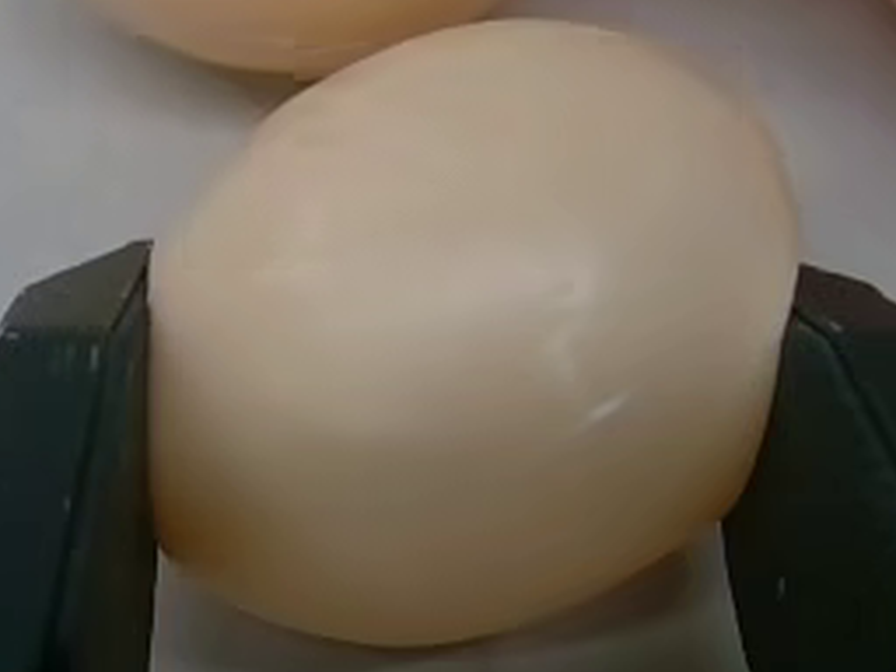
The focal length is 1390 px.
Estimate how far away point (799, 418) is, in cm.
8.2
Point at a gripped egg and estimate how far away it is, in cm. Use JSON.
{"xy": [470, 330], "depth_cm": 8.0}
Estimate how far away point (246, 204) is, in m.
0.09
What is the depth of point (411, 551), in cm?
8.3
